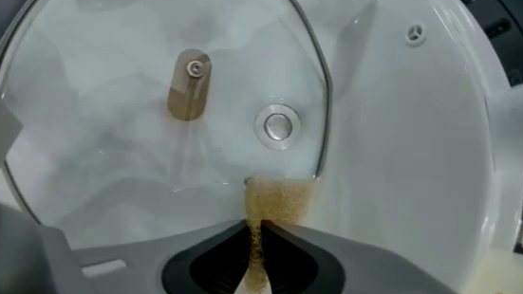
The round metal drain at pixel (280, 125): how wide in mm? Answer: around 58 millimetres
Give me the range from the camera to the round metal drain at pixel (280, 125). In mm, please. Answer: around 177 millimetres
